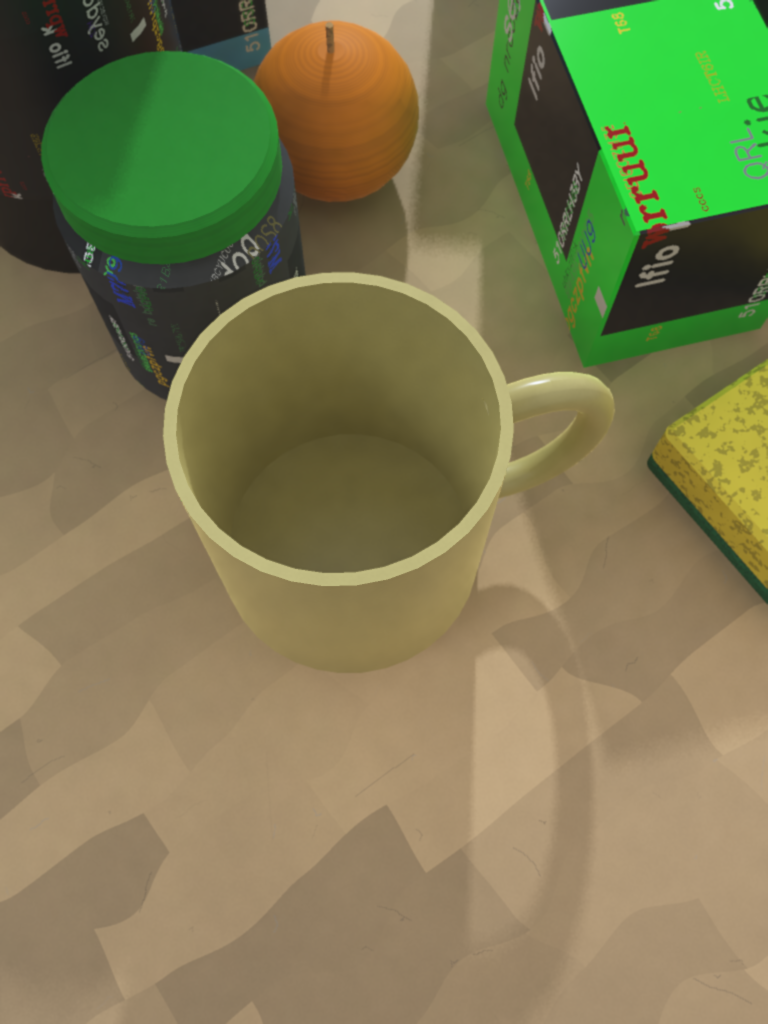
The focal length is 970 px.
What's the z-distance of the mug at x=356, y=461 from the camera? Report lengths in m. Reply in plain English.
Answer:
Looks like 0.320 m.
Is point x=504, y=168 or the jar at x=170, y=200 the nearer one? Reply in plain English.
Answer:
Looks like the jar at x=170, y=200.
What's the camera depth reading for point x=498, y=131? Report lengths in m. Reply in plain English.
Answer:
It's about 0.372 m away.
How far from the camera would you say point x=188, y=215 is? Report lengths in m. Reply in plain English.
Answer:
I'd say 0.245 m.
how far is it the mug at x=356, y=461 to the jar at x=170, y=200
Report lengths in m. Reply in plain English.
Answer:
Approximately 0.106 m.
